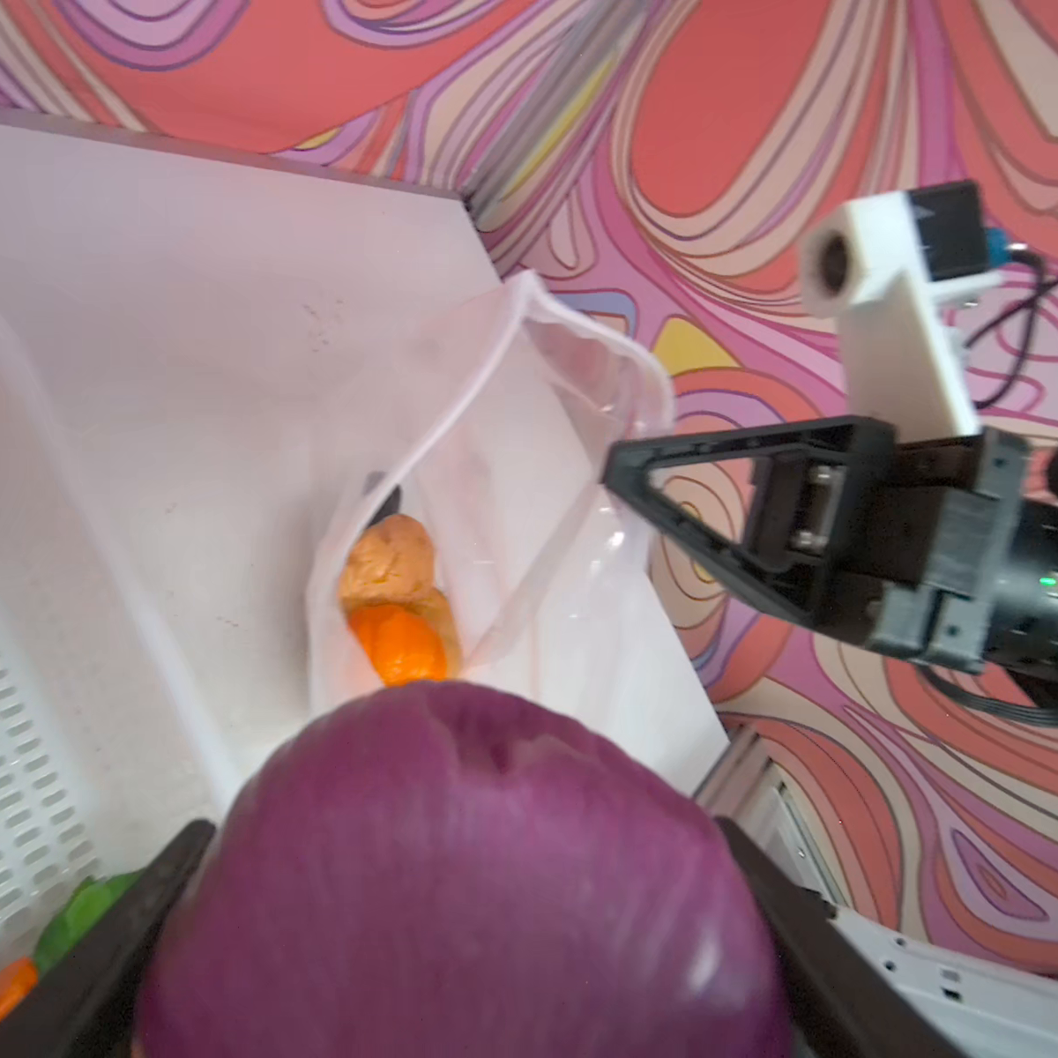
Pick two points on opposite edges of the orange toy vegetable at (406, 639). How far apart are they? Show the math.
Physical span ~ 4.1 cm
Endpoints: (371, 661), (430, 625)
Apparent span = sqrt((430 - 371)**2 + (661 - 625)**2) = 69 px
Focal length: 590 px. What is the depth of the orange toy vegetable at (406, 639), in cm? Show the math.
Depth = focal length * physical span / apparent span = 590 * 4.1 / 69 = 35.1 cm
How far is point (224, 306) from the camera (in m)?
0.49
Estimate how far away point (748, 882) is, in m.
0.08
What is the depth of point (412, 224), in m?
0.69
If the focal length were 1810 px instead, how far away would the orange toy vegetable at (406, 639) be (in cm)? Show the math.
Depth = focal length * physical span / apparent span = 1810 * 4.1 / 69 = 107.6 cm
